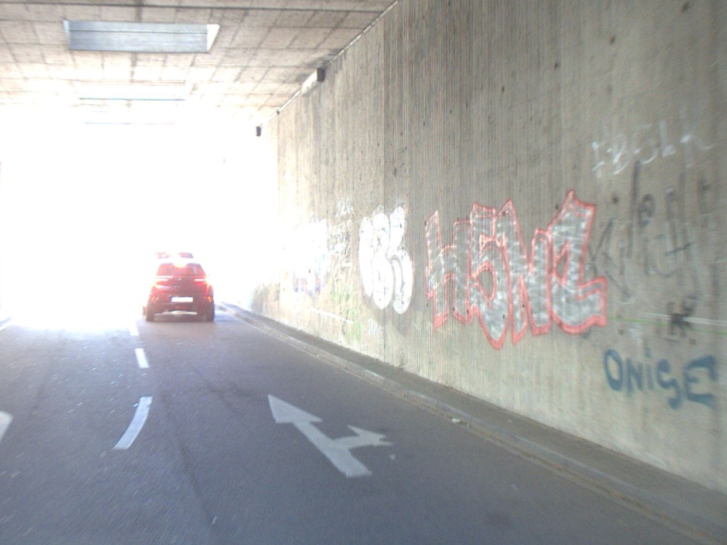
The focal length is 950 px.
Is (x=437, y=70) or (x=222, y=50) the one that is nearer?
(x=437, y=70)

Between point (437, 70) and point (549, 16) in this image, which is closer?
point (549, 16)

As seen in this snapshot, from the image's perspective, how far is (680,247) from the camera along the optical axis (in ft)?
22.6

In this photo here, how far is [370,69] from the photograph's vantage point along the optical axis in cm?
1476

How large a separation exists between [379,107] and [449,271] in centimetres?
374

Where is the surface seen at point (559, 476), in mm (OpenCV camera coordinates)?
(1499, 1493, 7434)

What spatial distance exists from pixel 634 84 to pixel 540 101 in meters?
1.72

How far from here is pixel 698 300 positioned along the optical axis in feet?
21.2

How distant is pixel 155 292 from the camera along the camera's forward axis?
23.6m

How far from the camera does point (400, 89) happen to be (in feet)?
43.6

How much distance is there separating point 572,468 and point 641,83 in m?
2.87

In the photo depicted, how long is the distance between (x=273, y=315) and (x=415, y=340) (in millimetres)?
11403

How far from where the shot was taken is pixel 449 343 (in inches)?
448

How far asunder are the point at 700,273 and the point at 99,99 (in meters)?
16.3

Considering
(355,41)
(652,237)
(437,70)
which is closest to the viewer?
(652,237)

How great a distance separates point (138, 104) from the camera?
20.6m

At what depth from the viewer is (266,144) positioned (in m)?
24.6

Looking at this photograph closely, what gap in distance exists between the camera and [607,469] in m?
7.25

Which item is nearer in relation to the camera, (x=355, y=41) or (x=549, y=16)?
(x=549, y=16)

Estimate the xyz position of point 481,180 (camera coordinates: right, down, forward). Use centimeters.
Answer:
(128, -96, 1040)

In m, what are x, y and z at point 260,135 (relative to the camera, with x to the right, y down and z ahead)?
(-2.80, -3.54, 25.47)

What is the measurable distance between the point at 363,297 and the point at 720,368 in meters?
9.19

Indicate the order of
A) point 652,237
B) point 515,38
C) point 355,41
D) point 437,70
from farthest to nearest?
point 355,41 → point 437,70 → point 515,38 → point 652,237
